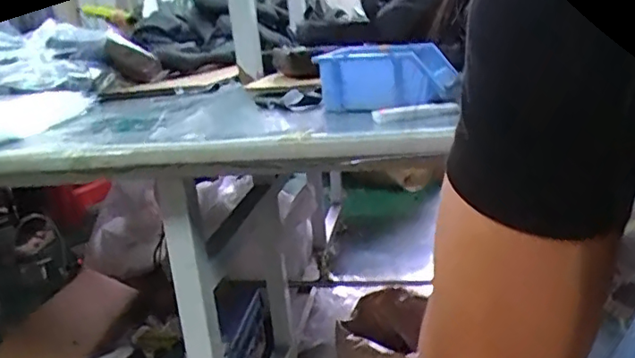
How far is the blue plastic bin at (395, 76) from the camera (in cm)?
79.5
